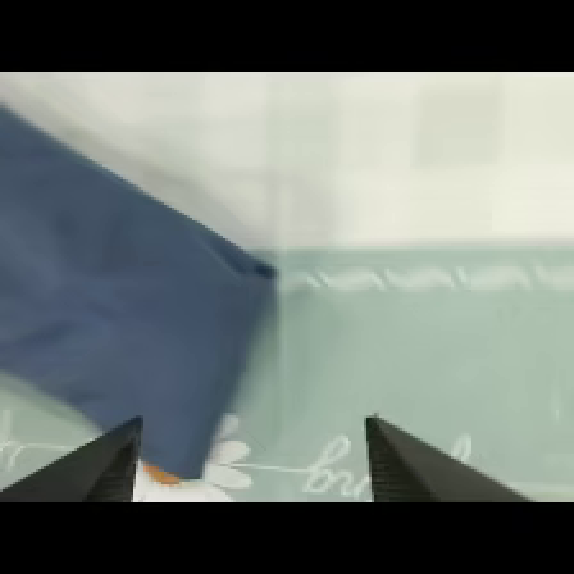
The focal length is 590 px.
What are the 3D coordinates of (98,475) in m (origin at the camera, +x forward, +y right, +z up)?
(0.153, -0.039, -0.041)

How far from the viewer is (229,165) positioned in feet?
1.118

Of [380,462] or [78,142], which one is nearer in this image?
[380,462]

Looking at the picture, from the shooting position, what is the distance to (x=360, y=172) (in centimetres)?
31.4

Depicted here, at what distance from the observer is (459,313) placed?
305 mm

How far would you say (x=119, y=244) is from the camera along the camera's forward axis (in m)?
0.355

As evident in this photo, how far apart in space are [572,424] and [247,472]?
190 mm

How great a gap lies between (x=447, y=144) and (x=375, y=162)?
0.119 ft

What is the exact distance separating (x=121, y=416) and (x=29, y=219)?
137 mm

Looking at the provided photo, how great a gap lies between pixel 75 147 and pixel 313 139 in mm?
156

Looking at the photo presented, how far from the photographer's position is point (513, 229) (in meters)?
0.290

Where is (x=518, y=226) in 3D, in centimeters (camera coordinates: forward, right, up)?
(28.9, 13.2, 4.5)

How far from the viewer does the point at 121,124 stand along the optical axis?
1.184ft

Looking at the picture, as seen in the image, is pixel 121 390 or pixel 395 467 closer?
pixel 395 467

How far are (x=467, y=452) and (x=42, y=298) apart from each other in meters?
0.268

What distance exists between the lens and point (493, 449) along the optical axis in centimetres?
30.9

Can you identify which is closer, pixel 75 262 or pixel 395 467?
pixel 395 467

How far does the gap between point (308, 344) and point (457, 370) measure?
0.082 metres

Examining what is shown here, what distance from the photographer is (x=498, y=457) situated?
30.9 centimetres

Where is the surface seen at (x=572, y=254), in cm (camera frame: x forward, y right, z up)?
(28.2, 15.4, 3.1)

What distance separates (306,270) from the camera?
33.3cm
